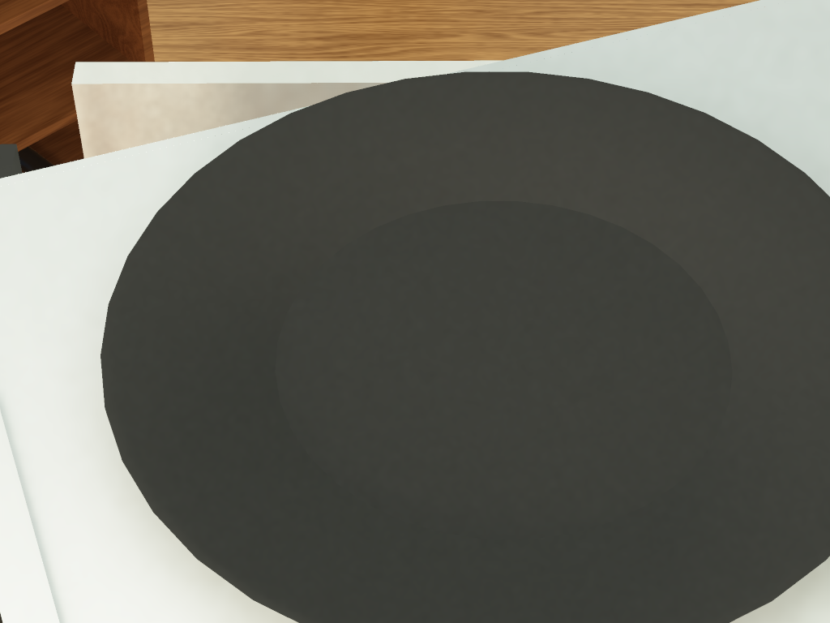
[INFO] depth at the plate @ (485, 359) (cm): 62
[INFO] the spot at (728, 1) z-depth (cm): 278
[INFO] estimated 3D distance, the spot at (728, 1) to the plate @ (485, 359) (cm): 224
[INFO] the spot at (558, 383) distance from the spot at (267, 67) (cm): 64
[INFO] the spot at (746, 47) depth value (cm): 73
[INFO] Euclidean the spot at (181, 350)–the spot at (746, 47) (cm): 25
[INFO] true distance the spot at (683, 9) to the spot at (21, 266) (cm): 220
